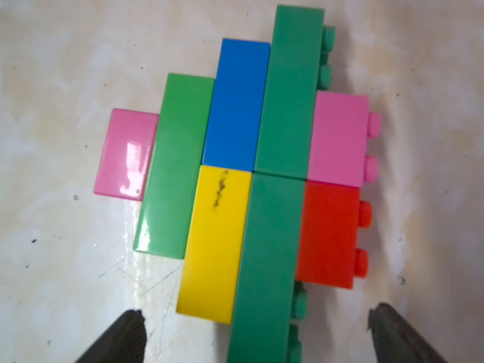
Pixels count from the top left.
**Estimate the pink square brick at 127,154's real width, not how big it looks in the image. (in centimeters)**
1.8

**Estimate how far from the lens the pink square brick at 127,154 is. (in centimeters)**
11.2

